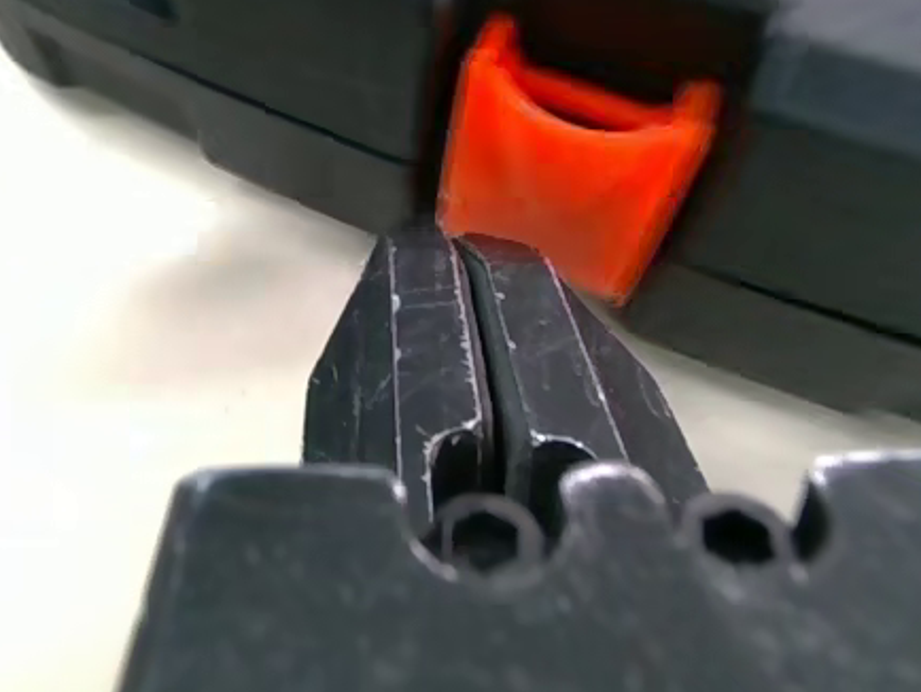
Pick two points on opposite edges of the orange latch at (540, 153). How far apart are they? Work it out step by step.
Real size ≈ 3.0 cm
Opposite edges: (449, 124), (683, 199)
Size in pixels = √((683 − 449)² + (199 − 124)²) = 246 px
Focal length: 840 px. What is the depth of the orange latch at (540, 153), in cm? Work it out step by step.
Depth = focal length × real size ÷ size in pixels = 840 × 3.0 ÷ 246 = 10.2 cm
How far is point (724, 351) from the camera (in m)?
0.12
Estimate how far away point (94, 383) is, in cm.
12.8
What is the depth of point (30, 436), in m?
0.12
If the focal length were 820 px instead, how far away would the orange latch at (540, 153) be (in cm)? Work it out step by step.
Depth = focal length × real size ÷ size in pixels = 820 × 3.0 ÷ 246 = 10.0 cm
